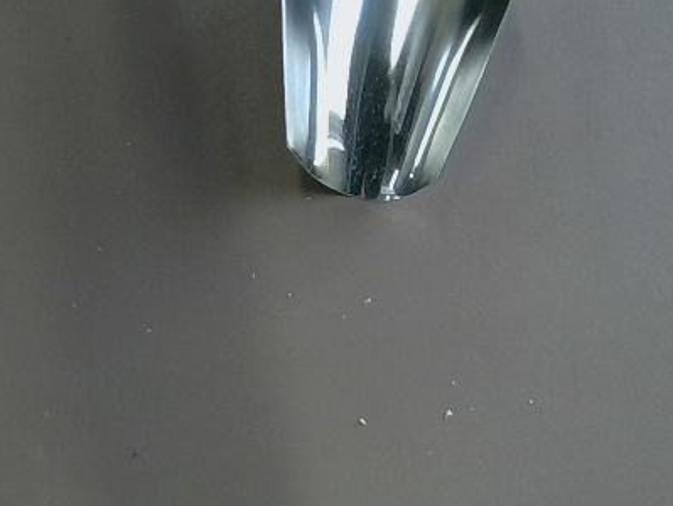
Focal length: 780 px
If I drew a straight line from the metal scoop at pixel (x=393, y=37) to the point at (x=628, y=179), how long would it be (meters)?
Answer:
0.122
If I drew a straight line from the point at (x=552, y=123) to the point at (x=398, y=17), how long would it be (meters)?
Answer:
0.083
If I drew a straight line from the point at (x=419, y=375) to the point at (x=317, y=407), how long would it be (meters)?
Answer:
0.048
If I drew a straight line from the point at (x=56, y=233) to the point at (x=523, y=500), how long would it be (meters)?
Answer:
0.245
Does the point at (x=552, y=123) fall at a range of less than 0.6 meters from the camera? (Y/N)
Answer:
Y
Say the depth of the metal scoop at pixel (x=393, y=37). Measure in meters.
Answer:
0.336
is the camera less than 0.54 meters away from the point at (x=317, y=407)
(Y/N)
Answer:
Y
